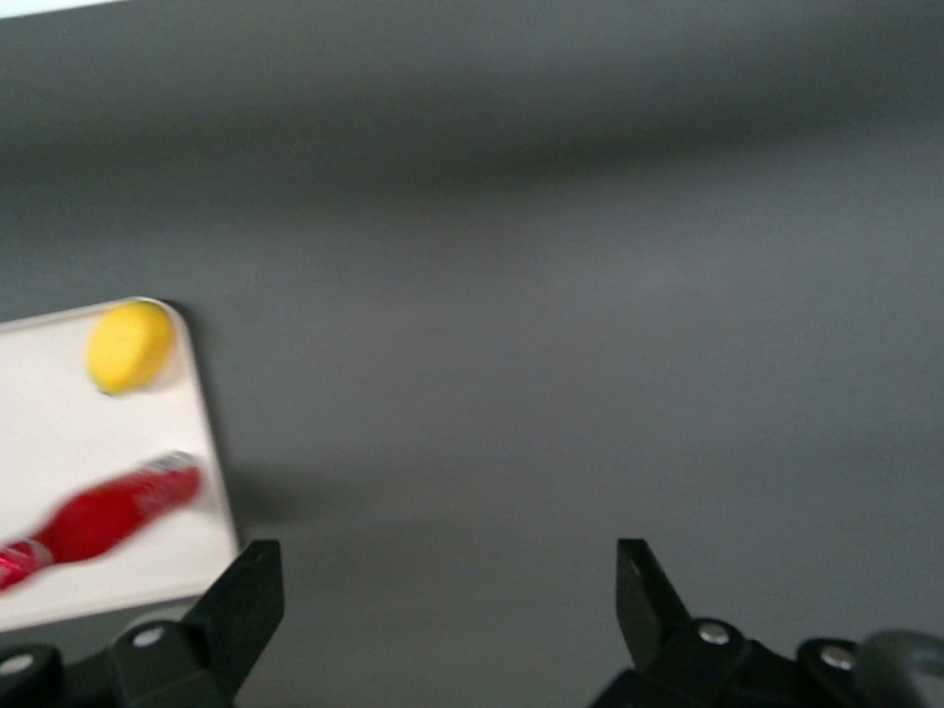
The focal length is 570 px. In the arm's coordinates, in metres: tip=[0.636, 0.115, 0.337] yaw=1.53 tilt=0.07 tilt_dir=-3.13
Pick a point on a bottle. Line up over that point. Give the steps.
Bottle: pixel (106, 512)
Spot straight below the gripper: (472, 393)
Offset right in the picture ~ -0.256 m
Offset up in the picture ~ -0.063 m
Picture right, in the arm's axes = (cos(yaw), sin(yaw)) = (cos(1.53), sin(1.53)) = (0.041, 0.999)
Picture up, in the arm's axes = (-sin(yaw), cos(yaw)) = (-0.999, 0.041)
Move = offset right * picture right + offset up * picture up = -0.256 * (0.041, 0.999) + (-0.063) * (-0.999, 0.041) = (0.052, -0.258) m
Target = tip + move = (0.636, 0.115) + (0.052, -0.258) = (0.688, -0.143) m
Length of the move = sqrt(0.052**2 + (-0.258)**2) = 0.263 m
Already lined up (within 0.02 m)? 0.263 >= 0.02, so no
